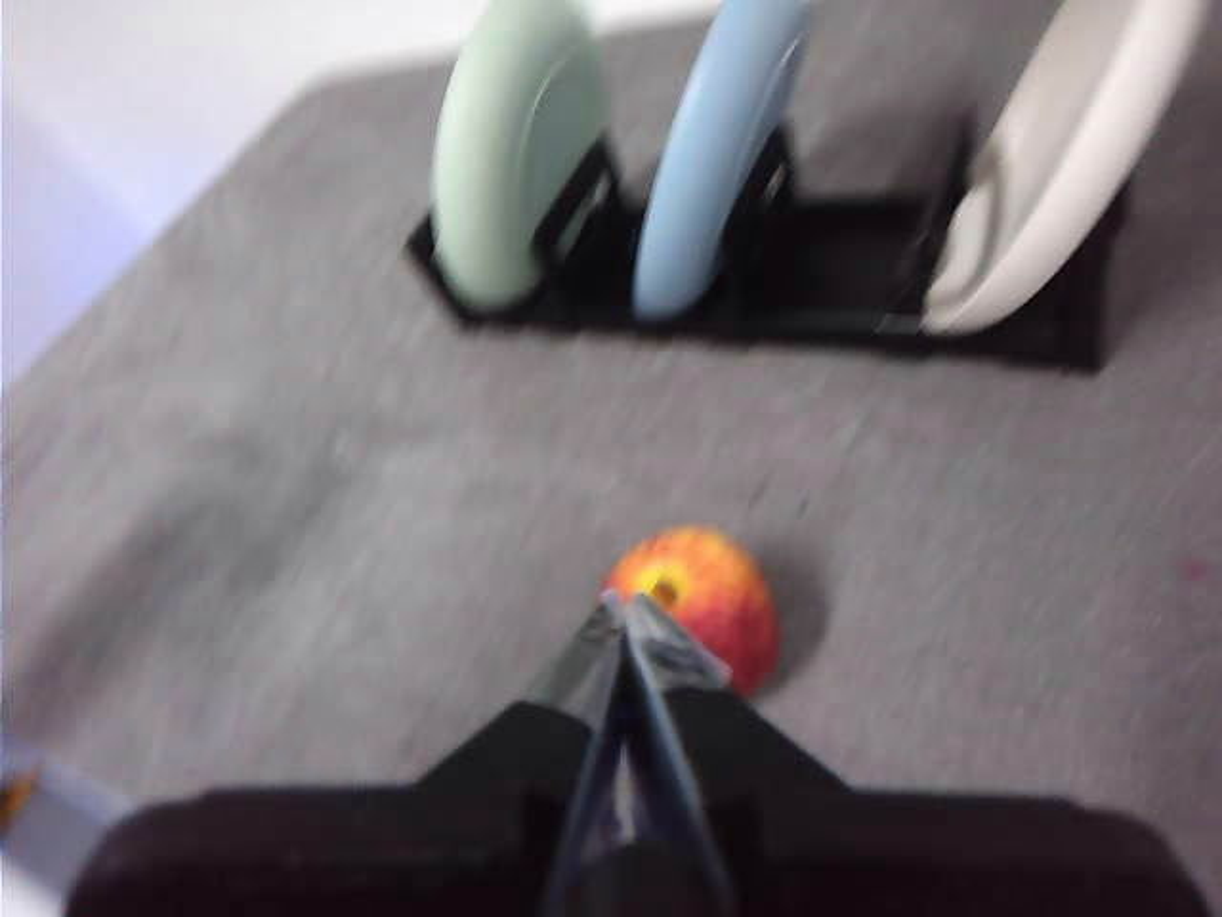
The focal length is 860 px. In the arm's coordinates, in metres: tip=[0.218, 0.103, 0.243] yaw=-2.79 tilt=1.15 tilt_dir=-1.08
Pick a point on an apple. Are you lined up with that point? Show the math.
Apple: pixel (697, 597)
Spot straight below the gripper: below the picture
Offset right in the picture ≈ -0.023 m
Offset up in the picture ≈ 0.118 m
Picture right, in the arm's axes = (cos(yaw), sin(yaw)) = (cos(-2.79), sin(-2.79)) = (-0.939, -0.344)
Picture up, in the arm's axes = (-sin(yaw), cos(yaw)) = (0.344, -0.939)
Move = offset right × picture right + offset up × picture up = -0.023 × (-0.939, -0.344) + 0.118 × (0.344, -0.939) = (0.062, -0.103) m
New position = tip + move = (0.218, 0.103) + (0.062, -0.103) = (0.280, 0.000) m
Length of the move = √(0.062² + (-0.103)²) = 0.120 m
Lined up (within 0.02 m)? 0.120 ≥ 0.02, so no
